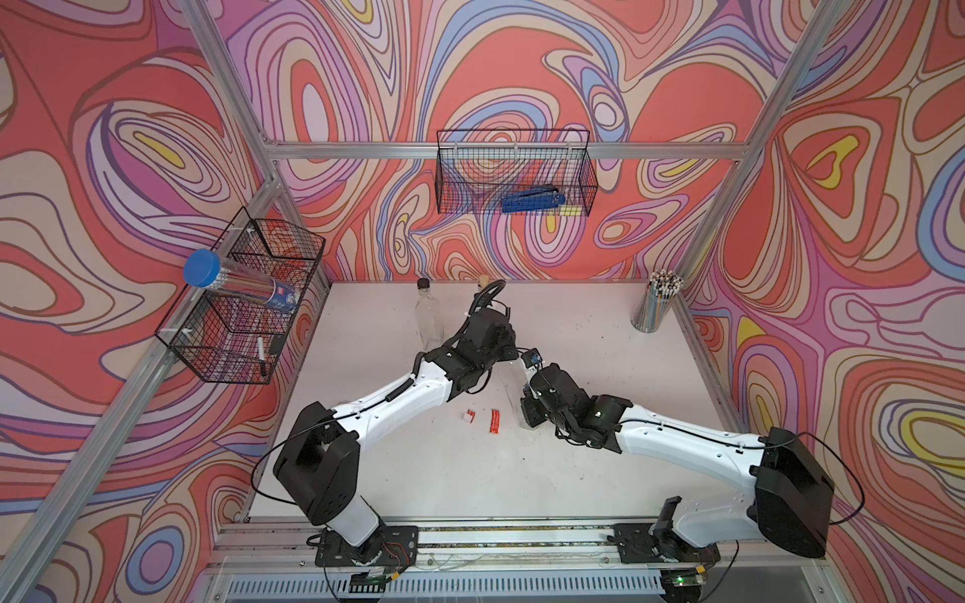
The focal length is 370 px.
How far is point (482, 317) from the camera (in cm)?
62.6
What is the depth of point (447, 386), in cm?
57.0
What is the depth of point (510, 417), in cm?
91.5
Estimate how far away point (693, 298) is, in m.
1.190
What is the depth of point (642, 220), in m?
1.106
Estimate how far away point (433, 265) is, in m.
1.216
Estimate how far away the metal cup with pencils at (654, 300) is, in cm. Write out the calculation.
True span ≈ 19.6 cm
Edge pixels: (637, 330), (671, 271)
Span in pixels = √((671 - 637)² + (330 - 271)²) = 68 px
Distance = focal length × true span / span in pixels = 370 × 19.6 / 68 = 106.6 cm
